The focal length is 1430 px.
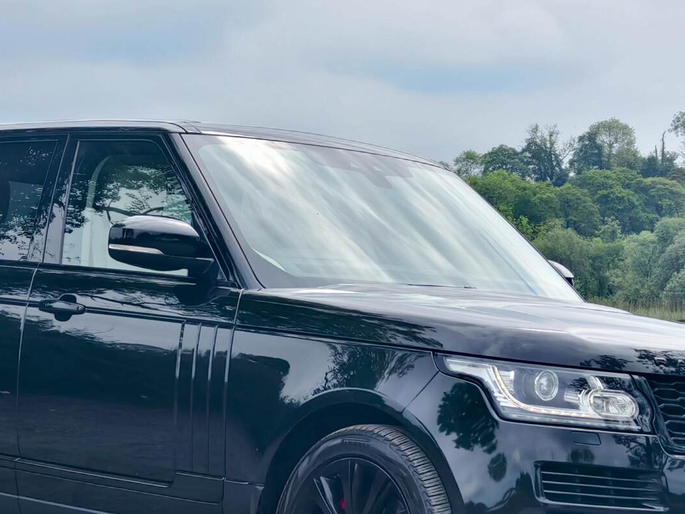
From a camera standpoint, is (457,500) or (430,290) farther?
(430,290)

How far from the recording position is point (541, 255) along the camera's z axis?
6.71 m

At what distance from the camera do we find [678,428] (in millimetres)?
4552

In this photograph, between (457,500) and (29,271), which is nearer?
(457,500)

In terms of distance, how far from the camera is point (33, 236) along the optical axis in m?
6.25

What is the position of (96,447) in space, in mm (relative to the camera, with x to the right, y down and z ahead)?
(-984, 760, 5695)

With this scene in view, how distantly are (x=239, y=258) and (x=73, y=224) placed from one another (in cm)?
106

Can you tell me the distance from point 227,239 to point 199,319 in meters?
0.32

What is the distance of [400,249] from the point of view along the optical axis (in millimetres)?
5831

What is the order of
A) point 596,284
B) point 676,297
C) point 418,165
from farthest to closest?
point 676,297 > point 596,284 > point 418,165

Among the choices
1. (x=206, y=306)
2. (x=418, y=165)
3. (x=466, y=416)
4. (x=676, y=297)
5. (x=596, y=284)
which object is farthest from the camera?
(x=676, y=297)

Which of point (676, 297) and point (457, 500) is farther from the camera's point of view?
point (676, 297)

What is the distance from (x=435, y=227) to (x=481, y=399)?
1.72 meters

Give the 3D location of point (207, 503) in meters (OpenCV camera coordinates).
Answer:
(-0.51, 0.92, 5.31)

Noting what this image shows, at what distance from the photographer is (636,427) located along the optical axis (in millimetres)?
4479

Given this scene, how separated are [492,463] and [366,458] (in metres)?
0.48

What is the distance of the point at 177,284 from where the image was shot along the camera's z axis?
18.0 ft

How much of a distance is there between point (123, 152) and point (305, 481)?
1862mm

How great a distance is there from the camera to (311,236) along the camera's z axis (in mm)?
5638

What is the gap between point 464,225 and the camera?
6292mm

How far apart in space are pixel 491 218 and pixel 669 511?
2.38m

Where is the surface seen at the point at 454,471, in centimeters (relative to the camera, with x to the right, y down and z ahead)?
(35, 68, 450)

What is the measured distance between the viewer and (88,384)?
5.73 m
